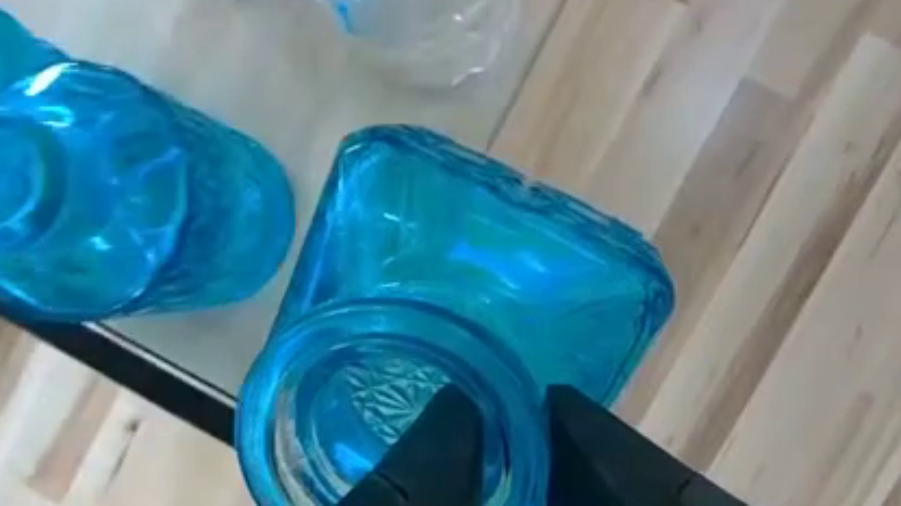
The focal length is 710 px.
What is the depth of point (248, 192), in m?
0.208
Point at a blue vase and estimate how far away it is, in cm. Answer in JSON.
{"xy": [111, 203], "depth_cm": 15.7}
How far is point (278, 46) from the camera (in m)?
0.245
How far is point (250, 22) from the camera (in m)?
0.245
